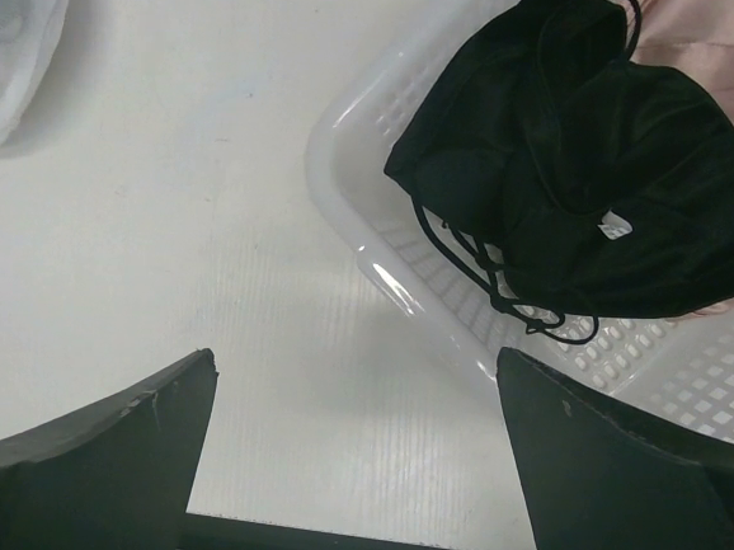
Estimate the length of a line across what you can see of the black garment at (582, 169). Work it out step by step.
Actual span ≈ 18.1 cm
Edges: (462, 48), (714, 302)
Span in pixels = √((714 - 462)² + (302 - 48)²) = 358 px
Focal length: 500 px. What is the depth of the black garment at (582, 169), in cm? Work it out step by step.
Depth = focal length · actual span / span in pixels = 500 · 18.1 / 358 = 25.3 cm
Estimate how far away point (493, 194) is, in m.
0.265
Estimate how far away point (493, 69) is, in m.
0.241
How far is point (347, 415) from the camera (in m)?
0.338
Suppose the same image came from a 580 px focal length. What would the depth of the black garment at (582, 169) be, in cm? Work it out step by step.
Depth = focal length · actual span / span in pixels = 580 · 18.1 / 358 = 29.3 cm
